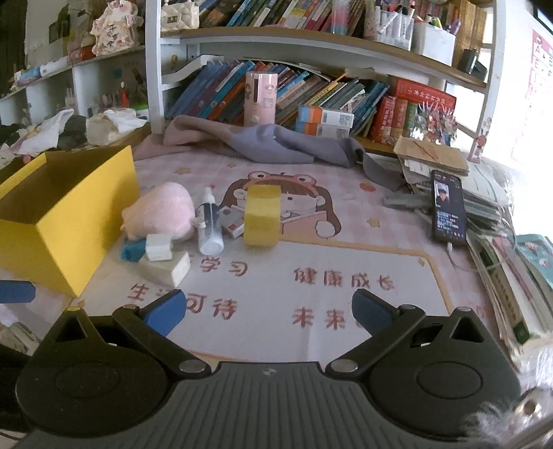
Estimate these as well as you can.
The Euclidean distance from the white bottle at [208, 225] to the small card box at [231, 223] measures forty-seven millimetres.
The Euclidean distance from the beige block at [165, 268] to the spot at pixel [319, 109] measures five hundred thirty-eight millimetres.
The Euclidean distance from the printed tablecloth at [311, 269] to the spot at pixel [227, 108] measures five hundred sixty-one millimetres.
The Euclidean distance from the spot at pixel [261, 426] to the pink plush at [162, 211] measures three hundred millimetres.
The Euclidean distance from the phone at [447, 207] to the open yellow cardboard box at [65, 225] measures five hundred ninety-seven millimetres.
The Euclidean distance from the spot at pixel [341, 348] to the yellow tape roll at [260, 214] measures one hundred seventy-eight millimetres.
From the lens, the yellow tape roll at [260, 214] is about three hundred seven millimetres away.
